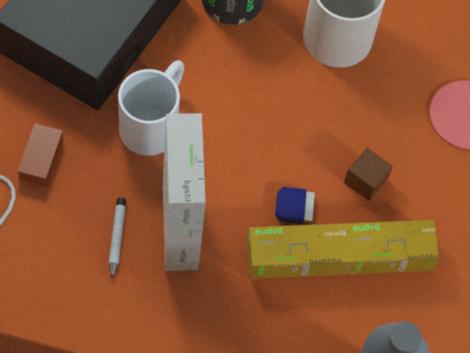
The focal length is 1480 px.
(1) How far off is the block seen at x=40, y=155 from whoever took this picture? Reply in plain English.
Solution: Measured from the camera, the block seen at x=40, y=155 is 5.4 feet away.
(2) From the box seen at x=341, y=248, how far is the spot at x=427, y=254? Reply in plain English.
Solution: The 3D distance between the box seen at x=341, y=248 and the spot at x=427, y=254 comes to 0.3 feet.
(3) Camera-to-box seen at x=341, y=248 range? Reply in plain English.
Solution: The camera is separated from the box seen at x=341, y=248 by 5.3 feet.
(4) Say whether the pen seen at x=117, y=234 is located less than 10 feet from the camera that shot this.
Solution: yes
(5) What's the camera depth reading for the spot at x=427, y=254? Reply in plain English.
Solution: Seen from the camera, the spot at x=427, y=254 lies at a depth of 5.3 feet.
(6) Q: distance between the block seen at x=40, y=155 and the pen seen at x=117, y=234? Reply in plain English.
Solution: The estimated distance from the pen seen at x=117, y=234 to the block seen at x=40, y=155 is 0.4 feet.
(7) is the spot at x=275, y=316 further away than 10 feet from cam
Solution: no
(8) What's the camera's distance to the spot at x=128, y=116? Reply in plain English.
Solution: The spot at x=128, y=116 has a depth from the camera of 5.3 feet.
